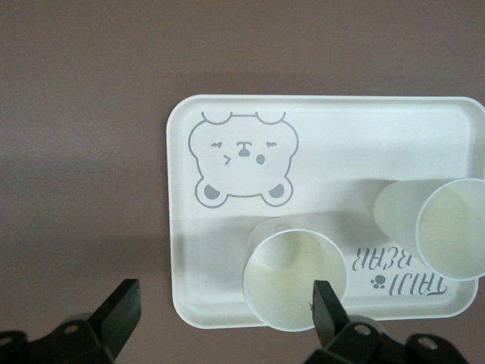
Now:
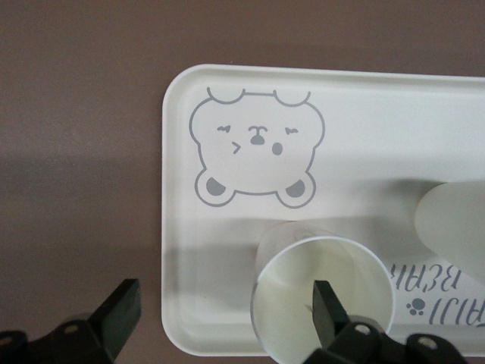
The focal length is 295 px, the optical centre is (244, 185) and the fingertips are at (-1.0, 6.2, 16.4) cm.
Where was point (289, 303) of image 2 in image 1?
[274, 282]
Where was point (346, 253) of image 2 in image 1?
[316, 242]
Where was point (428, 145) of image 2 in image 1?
[382, 151]
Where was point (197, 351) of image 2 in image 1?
[203, 325]
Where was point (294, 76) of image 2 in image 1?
[271, 101]
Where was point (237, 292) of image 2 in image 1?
[233, 276]
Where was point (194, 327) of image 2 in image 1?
[199, 306]
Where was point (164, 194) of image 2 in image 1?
[171, 199]
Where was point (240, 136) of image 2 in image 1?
[230, 150]
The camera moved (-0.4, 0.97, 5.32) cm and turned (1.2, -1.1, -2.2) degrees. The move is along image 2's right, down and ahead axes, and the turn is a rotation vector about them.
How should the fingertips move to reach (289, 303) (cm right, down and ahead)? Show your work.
Same point in image 1: (274, 282)
Lens distortion: small
Without the rotation = (274, 282) rotated by (-1.2, 1.1, 2.2) degrees = (276, 290)
Parallax in x = 276 − 289 = -13 px
Pixels from centre = 276 − 244 = 32 px
Depth = (focal length × move right − pixels from centre × move ahead) ÷ parallax = (295 × (-0.4) − 32 × 5.32) ÷ (-13) = (-118 − 170.24) ÷ (-13) = -288.24 ÷ (-13) = 22.2 cm
Right of the camera = (x − centre x) × depth ÷ focal length = (289 − 244) × 22.2 ÷ 295 = 3.4 cm
Down from the camera = (y − centre y) × depth ÷ focal length = (303 − 185) × 22.2 ÷ 295 = 8.9 cm
Offset = (right, down, depth) − fingertips = (3.4, 8.9, 22.2) − (-1.0, 6.2, 16.4) = (4.4, 2.7, 5.8) cm
Between the fingers? no
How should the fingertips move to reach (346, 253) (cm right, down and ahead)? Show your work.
Same point in image 1: (316, 242)
Lens distortion: small
Without the rotation = (316, 242) rotated by (-1.2, 1.1, 2.2) degrees = (320, 252)
Parallax in x = 320 − 346 = -26 px
Pixels from centre = 320 − 244 = 76 px
Depth = (focal length × move right − pixels from centre × move ahead) ÷ parallax = (295 × (-0.4) − 76 × 5.32) ÷ (-26) = (-118 − 404.32) ÷ (-26) = -522.32 ÷ (-26) = 20.1 cm
Right of the camera = (x − centre x) × depth ÷ focal length = (346 − 244) × 20.1 ÷ 295 = 6.9 cm
Down from the camera = (y − centre y) × depth ÷ focal length = (253 − 185) × 20.1 ÷ 295 = 4.6 cm
Offset = (right, down, depth) − fingertips = (6.9, 4.6, 20.1) − (-1.0, 6.2, 16.4) = (7.9, -1.6, 3.7) cm
Between the fingers? no
